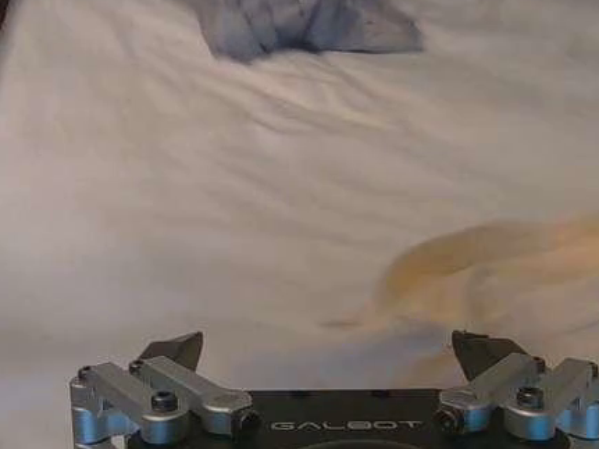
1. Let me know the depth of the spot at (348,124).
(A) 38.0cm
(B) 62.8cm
B
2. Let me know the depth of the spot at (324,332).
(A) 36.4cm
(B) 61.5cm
A
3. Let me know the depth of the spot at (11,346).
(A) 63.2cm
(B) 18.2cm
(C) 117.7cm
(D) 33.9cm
D
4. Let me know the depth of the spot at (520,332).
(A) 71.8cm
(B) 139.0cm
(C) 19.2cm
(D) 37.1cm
D
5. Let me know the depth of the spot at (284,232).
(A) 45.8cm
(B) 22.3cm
A
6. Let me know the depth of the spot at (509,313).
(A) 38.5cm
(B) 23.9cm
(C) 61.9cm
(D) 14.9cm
A
